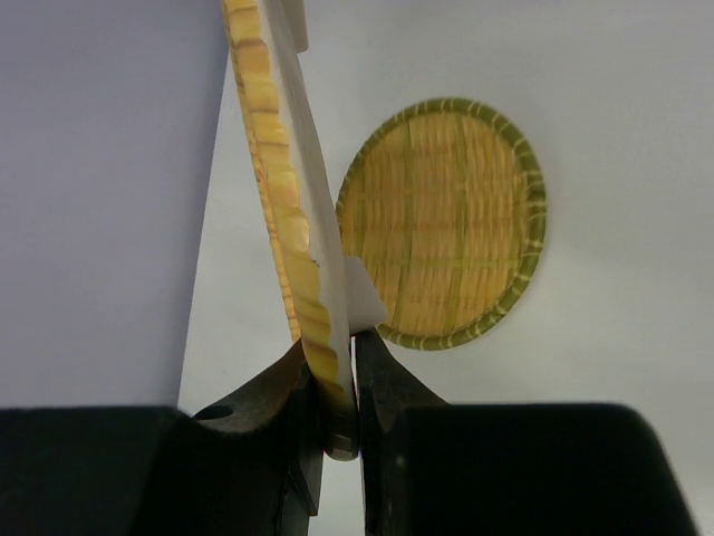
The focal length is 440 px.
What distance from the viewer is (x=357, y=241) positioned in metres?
0.357

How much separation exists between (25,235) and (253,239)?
238mm

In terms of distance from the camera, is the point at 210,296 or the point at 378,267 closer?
the point at 378,267

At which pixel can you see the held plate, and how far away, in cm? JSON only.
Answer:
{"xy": [278, 169], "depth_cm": 8.9}

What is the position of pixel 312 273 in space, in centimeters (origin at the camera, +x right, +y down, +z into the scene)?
(-0.9, 0.0, 9.0)

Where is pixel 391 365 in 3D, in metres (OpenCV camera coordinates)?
(0.007, 0.022, 0.102)

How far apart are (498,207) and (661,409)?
0.141 meters

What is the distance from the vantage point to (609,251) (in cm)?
24.4

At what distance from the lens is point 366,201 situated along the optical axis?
353mm

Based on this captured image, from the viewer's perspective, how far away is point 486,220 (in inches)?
11.23

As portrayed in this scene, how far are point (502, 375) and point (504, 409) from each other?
26.8 centimetres

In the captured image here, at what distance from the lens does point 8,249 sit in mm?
454

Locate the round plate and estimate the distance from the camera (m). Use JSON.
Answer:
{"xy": [447, 222], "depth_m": 0.308}

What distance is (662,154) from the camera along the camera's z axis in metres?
0.228

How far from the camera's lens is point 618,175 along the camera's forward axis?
242 mm

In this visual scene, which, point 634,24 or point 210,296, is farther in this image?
point 210,296

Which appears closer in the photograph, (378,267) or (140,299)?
(378,267)

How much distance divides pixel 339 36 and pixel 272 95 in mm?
372

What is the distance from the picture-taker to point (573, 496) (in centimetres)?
3.0
